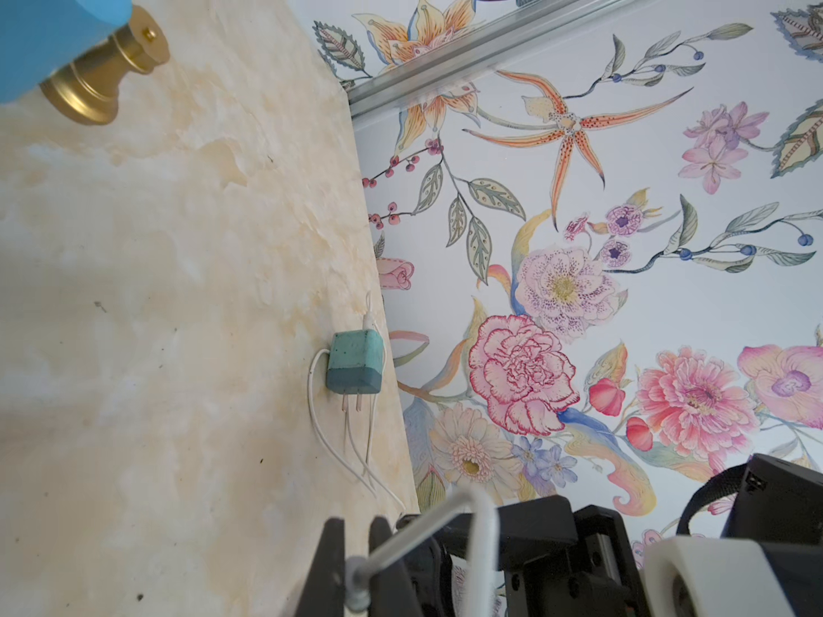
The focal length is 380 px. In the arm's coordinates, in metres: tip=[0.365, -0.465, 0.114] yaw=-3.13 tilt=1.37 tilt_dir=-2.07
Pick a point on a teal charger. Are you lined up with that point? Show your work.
Teal charger: at (358, 350)
Going straight down, the gripper lands at: (88, 549)
Offset right in the picture ≈ 0.150 m
Offset up in the picture ≈ 0.139 m
Picture right, in the arm's axes = (cos(yaw), sin(yaw)) = (cos(-3.13), sin(-3.13)) = (-1.000, -0.012)
Picture up, in the arm's axes = (-sin(yaw), cos(yaw)) = (0.012, -1.000)
Move = offset right × picture right + offset up × picture up = 0.150 × (-1.000, -0.012) + 0.139 × (0.012, -1.000) = (-0.148, -0.141) m
New position = tip + move = (0.365, -0.465) + (-0.148, -0.141) = (0.217, -0.606) m
Distance to move = √((-0.148)² + (-0.141)²) = 0.204 m
Lined up (within 0.02 m)? 0.204 ≥ 0.02, so no
